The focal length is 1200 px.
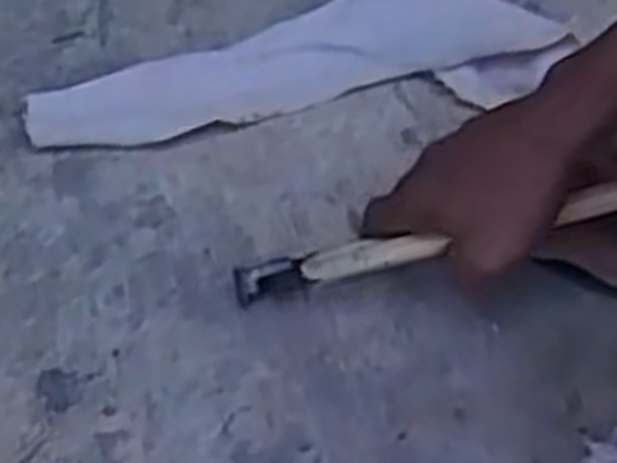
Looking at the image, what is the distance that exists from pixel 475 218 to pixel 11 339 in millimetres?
281

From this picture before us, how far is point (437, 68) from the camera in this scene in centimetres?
77.2

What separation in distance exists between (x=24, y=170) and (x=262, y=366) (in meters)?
0.20

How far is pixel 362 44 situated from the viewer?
0.77 meters

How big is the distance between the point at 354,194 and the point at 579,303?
146mm

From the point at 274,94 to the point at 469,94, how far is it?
125 millimetres

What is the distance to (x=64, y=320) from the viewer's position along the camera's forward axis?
2.297ft

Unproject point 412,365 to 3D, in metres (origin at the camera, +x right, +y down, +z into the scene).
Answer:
(0.058, 0.075, 0.686)

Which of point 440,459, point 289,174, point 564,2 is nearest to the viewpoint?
point 440,459

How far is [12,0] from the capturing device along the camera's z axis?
0.81 metres

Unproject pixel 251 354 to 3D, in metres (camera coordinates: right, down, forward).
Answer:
(-0.033, 0.070, 0.687)

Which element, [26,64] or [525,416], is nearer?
[525,416]

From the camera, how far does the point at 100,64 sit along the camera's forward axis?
2.566 feet

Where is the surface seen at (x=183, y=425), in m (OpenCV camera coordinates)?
(-0.070, 0.108, 0.669)

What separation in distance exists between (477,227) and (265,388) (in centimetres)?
16.1

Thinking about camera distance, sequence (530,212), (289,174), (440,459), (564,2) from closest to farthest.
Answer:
(530,212), (440,459), (289,174), (564,2)

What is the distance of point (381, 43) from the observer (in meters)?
0.77

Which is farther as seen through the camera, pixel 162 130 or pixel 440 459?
pixel 162 130

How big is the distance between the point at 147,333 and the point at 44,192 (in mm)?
118

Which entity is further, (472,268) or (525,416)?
(525,416)

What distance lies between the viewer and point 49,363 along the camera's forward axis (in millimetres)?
686

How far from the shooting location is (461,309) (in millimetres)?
702

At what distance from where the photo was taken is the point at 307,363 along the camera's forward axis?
68.5 centimetres
